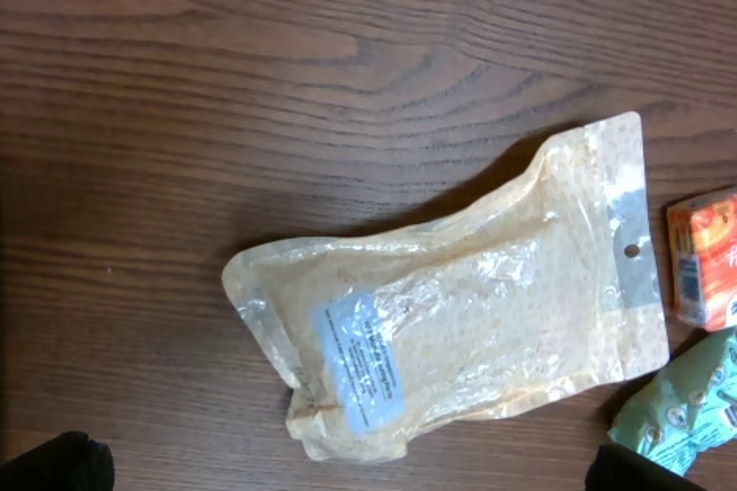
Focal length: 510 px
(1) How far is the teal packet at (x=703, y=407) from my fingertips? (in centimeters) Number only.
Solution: 29.7
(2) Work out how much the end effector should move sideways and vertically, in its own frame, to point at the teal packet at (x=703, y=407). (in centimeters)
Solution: right 21.3 and down 12.4
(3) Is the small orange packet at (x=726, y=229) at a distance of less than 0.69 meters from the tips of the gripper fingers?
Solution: yes
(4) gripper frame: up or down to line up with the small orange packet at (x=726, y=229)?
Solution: down
